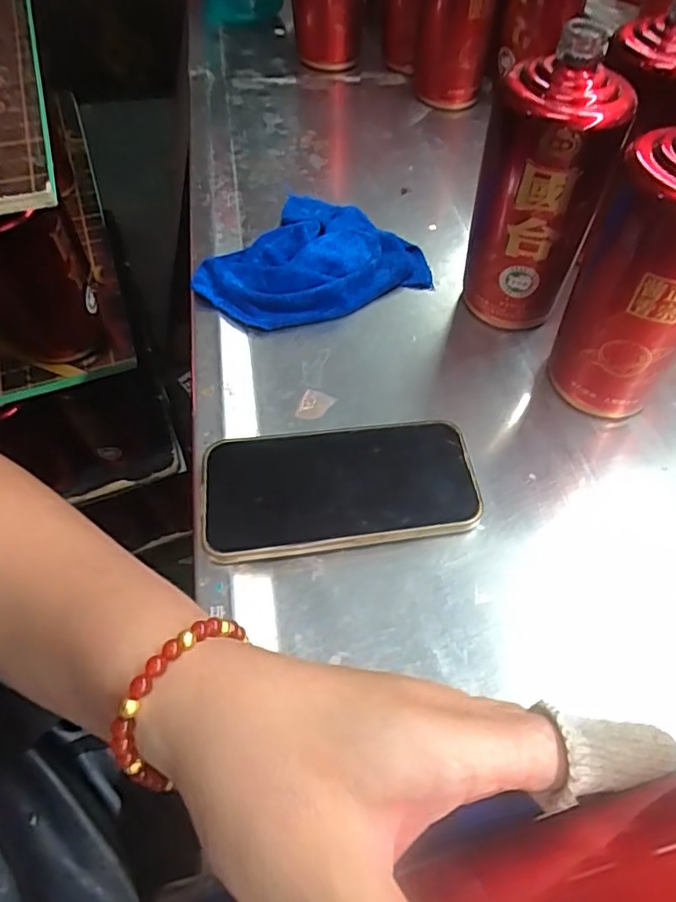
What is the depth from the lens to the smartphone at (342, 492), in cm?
34.7
